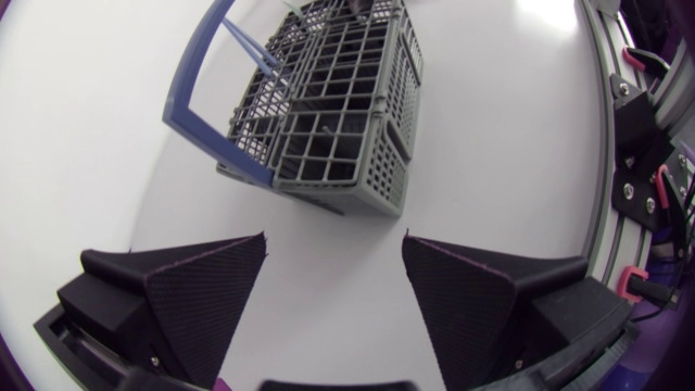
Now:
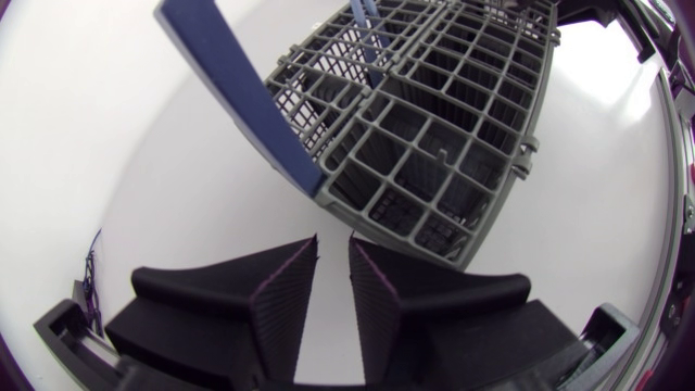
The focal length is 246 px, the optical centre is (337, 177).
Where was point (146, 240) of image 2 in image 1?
[169, 234]
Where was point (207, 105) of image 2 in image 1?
hidden
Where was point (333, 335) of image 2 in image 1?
[288, 247]
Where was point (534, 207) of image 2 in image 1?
[416, 125]
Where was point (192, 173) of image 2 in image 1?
[197, 173]
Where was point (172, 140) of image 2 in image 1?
[179, 157]
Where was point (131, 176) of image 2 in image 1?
[152, 194]
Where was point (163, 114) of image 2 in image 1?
[169, 141]
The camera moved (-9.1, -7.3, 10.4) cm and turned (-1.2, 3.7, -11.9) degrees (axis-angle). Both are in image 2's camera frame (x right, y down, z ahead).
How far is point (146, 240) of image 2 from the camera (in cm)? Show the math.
Same point in image 1: (169, 234)
Lens distortion: too large to triangulate
Depth by eye ≈ 31.8 cm
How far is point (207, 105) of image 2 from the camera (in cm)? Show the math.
Same point in image 1: hidden, so can't triangulate
Depth by eye ≈ 38.1 cm
